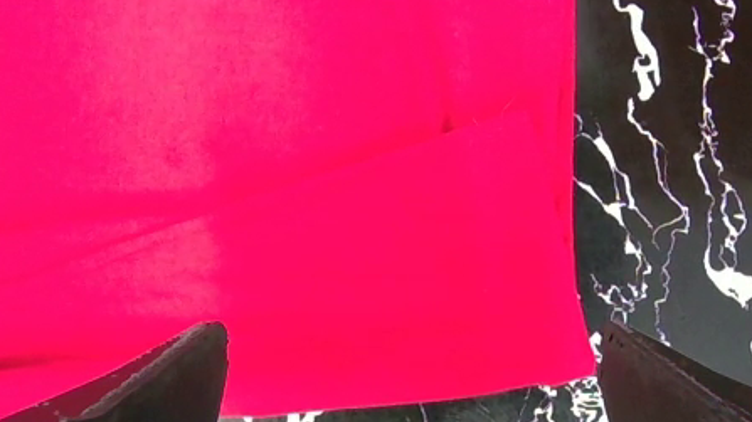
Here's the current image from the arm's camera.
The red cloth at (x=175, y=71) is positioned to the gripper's left.
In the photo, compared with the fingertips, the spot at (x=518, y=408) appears lower.
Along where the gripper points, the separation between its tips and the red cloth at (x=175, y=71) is 8 in.
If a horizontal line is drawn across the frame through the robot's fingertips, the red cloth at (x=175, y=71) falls above it.
